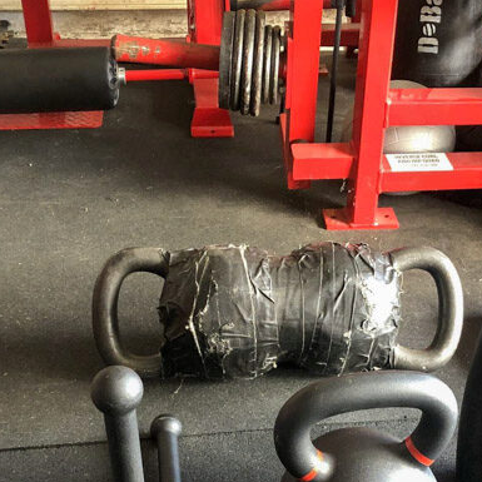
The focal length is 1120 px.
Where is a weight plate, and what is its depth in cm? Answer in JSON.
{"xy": [248, 61], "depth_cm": 220.4}
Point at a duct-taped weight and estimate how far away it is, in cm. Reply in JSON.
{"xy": [278, 311], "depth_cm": 169.8}
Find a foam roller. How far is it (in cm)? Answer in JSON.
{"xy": [13, 79], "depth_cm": 229.7}
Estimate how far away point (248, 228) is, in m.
2.198
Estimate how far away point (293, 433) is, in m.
1.325
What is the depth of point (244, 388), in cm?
176.8
